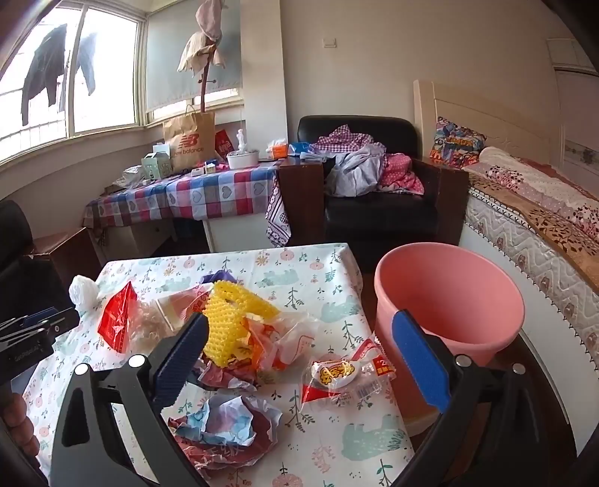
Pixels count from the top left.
**Question:** Depth estimate for pixel <224, 127>, please. Use millimeters. Digits only.
**Answer:** 1514

**Question:** Which is at less depth: pixel <358, 322> or pixel <215, 317>?
**Answer:** pixel <215, 317>

**Question:** In terms of distance from the camera, does pixel <173, 322> exceed pixel <152, 211>? Yes or no?
**Answer:** No

**Question:** Can you tell how far pixel <152, 248> is from the camera? Use millimeters. Digits only.
**Answer:** 1312

**Question:** Any idea how far pixel <215, 317> is from pixel <438, 197>? Use millimeters. Digits only.
**Answer:** 1073

**Question:** I'd like the distance from the camera to pixel <438, 197>. Use millimeters. Digits only.
**Answer:** 931

